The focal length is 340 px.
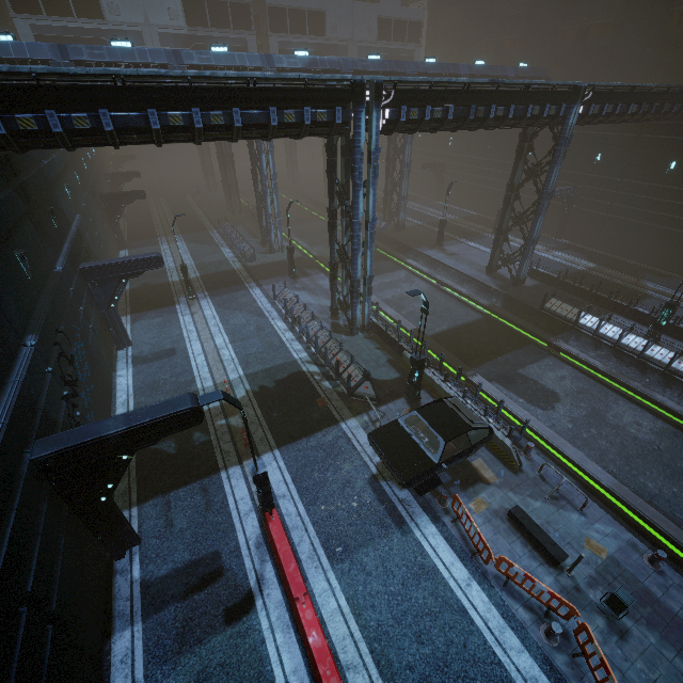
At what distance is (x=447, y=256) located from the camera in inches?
1199

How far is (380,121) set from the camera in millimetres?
15125

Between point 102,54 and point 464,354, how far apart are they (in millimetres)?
27442

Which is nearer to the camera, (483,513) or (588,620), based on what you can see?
(588,620)

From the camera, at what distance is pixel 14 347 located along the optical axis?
8.80m

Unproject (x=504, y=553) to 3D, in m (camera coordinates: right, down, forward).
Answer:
(4.98, 6.48, 10.45)

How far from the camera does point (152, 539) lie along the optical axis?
10828mm

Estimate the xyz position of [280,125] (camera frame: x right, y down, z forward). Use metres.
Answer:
(-2.34, -8.25, 13.03)

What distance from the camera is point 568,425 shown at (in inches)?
628

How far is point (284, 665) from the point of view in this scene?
27.5ft

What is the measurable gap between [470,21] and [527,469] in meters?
67.5

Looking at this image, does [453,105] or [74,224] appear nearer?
[453,105]

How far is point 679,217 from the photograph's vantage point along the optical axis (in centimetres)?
2609

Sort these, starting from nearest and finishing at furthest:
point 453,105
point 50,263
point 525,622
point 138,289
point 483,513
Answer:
point 525,622
point 483,513
point 50,263
point 453,105
point 138,289

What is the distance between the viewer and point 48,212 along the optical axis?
590 inches

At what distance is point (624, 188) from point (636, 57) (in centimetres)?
2120

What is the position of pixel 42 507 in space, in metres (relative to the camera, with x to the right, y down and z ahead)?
(-6.64, 3.68, 7.57)

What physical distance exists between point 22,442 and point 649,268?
39.2 metres

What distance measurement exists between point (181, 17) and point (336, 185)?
1569 inches

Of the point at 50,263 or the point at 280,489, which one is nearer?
the point at 280,489

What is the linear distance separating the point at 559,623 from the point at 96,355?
18674 mm

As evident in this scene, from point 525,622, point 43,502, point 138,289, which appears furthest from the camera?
point 138,289

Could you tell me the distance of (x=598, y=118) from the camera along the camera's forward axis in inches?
824
